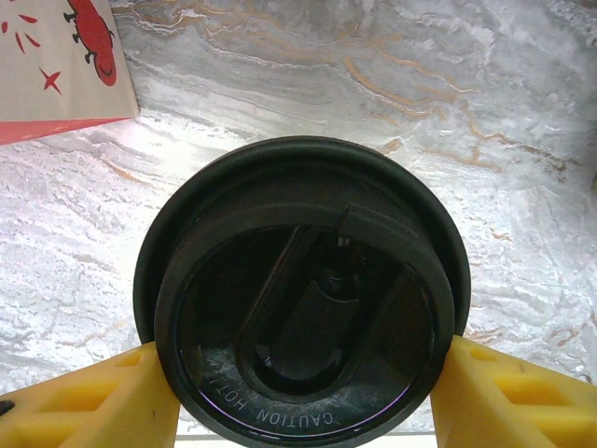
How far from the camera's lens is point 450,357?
0.271 ft

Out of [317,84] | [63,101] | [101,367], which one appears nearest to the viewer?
[101,367]

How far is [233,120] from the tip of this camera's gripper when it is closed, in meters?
0.14

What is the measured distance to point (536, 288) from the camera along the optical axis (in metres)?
0.23

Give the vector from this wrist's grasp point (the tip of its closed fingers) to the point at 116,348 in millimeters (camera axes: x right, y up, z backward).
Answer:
(-116, -42, -133)

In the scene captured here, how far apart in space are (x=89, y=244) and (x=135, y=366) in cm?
15.4

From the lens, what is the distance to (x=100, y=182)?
0.638ft

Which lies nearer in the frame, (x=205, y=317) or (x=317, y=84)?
(x=205, y=317)

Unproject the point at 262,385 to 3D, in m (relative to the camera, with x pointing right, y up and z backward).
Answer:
(-0.009, -0.037, -0.084)

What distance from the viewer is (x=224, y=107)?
0.19m

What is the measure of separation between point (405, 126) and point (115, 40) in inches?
5.86

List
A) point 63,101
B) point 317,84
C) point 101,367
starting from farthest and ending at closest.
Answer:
1. point 317,84
2. point 63,101
3. point 101,367

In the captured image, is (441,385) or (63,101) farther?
(63,101)

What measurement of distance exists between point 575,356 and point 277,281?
10.37 inches

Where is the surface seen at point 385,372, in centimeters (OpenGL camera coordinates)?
(2.1, -3.6, -8.7)

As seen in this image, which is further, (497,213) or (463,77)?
(497,213)

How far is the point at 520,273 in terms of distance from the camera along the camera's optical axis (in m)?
0.22

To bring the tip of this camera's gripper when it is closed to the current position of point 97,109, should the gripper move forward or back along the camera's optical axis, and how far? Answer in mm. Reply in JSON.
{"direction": "forward", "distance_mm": 58}

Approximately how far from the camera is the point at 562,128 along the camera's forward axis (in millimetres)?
196

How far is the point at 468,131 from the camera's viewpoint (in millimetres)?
195

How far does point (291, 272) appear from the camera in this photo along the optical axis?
7.6cm

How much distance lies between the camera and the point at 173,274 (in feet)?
0.25

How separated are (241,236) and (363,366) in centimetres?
4.3

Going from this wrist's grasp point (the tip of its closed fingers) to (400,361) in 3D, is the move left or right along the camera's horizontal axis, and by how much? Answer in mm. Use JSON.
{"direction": "right", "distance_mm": 23}

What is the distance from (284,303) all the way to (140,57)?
0.16m

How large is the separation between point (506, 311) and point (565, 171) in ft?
0.30

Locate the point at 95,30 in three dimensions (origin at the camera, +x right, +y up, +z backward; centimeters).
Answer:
(-8.8, 8.4, -15.6)
